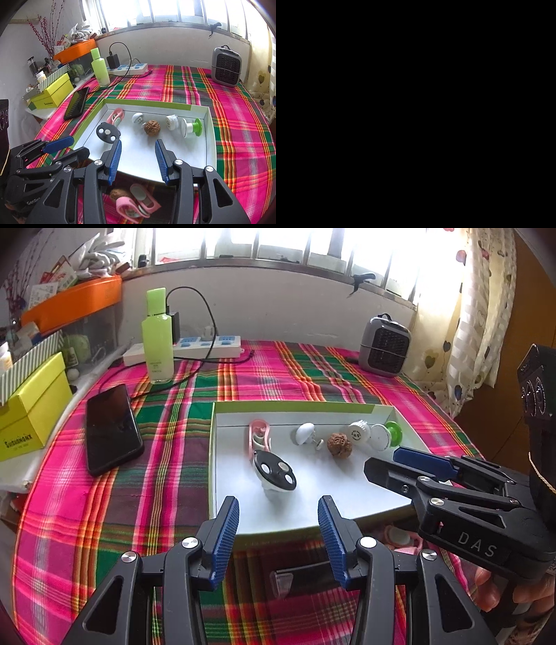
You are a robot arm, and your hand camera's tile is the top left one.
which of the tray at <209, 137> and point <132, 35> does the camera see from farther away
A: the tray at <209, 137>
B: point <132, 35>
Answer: B: point <132, 35>
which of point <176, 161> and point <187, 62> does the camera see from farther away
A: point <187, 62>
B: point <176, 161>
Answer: A: point <187, 62>
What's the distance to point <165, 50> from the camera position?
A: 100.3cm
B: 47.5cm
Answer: B: 47.5cm
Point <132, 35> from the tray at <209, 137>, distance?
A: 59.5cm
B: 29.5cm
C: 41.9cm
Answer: A: 59.5cm
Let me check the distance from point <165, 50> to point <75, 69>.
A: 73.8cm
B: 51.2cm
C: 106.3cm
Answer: B: 51.2cm
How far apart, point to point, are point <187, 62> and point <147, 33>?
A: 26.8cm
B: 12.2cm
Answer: A: 26.8cm
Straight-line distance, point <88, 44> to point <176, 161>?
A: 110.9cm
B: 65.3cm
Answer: B: 65.3cm
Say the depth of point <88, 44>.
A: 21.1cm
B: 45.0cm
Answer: B: 45.0cm
